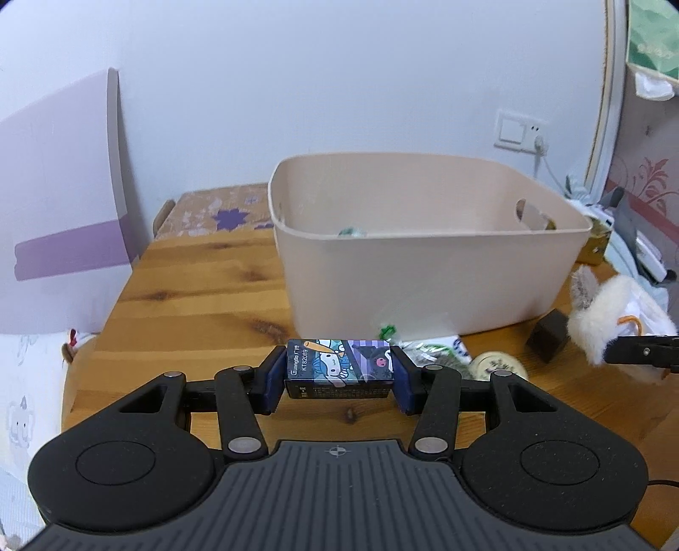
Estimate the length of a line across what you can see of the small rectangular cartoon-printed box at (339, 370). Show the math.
Real size ~ 2.7 cm
Opposite edges: (339, 339), (339, 398)
Size in pixels = 398 - 339 = 59 px
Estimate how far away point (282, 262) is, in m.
0.221
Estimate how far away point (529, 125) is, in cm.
59.9
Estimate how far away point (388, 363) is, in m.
0.133
